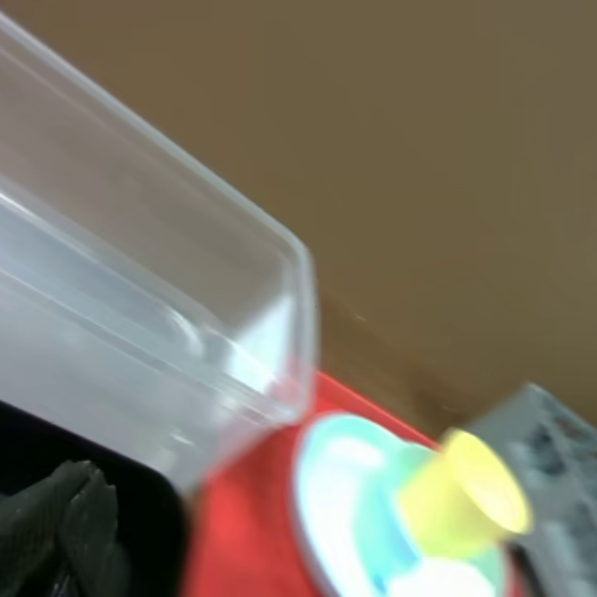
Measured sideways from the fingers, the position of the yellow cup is 5.6 centimetres right.
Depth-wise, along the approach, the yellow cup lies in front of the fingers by 17.1 centimetres.
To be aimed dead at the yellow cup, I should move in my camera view down.
